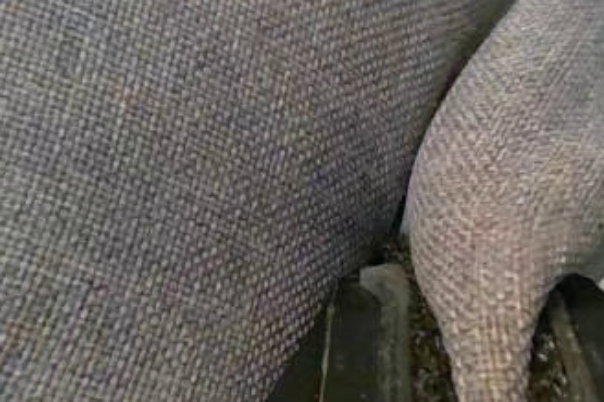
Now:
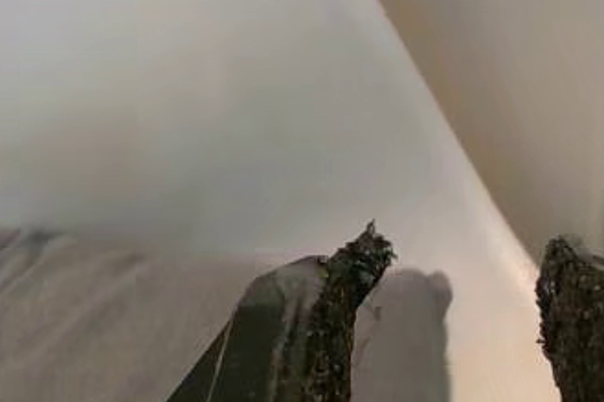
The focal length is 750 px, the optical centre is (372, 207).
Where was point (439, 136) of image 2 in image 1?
out of view
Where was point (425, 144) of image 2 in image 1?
out of view
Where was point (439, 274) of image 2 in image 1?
out of view
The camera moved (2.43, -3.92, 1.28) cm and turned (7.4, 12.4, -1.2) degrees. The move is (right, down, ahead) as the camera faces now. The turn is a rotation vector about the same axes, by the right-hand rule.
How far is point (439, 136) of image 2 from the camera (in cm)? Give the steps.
Match in image 1: out of view, so can't triangulate
Depth by eye ≈ 46.0 cm
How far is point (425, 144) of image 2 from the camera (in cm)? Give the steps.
Match in image 1: out of view, so can't triangulate
Depth by eye ≈ 46.1 cm
